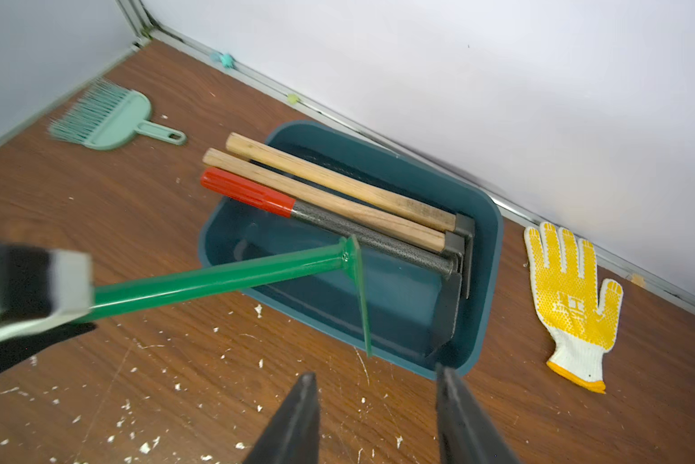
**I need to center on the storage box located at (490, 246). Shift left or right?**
Right

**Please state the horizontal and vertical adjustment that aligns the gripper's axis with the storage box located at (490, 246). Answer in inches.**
Right 6.1 inches; down 4.9 inches

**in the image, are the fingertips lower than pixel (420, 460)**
No

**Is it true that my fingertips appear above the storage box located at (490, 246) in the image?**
No

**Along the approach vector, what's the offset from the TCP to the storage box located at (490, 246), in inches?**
11.3 inches

